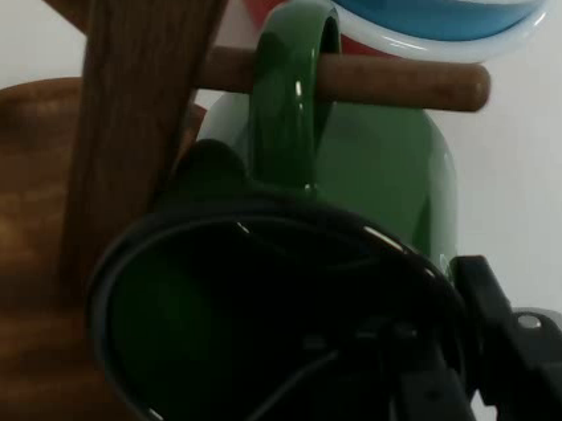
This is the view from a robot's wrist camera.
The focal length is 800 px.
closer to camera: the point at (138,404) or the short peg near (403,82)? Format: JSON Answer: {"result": "short peg near (403,82)"}
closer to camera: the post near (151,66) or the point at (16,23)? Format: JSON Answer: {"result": "post near (151,66)"}
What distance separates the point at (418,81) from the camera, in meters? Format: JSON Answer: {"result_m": 0.144}
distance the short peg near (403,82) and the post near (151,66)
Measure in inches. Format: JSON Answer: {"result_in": 1.8}
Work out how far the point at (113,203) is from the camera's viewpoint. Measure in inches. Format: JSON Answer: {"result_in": 7.6}
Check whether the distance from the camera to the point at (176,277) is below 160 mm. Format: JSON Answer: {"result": false}
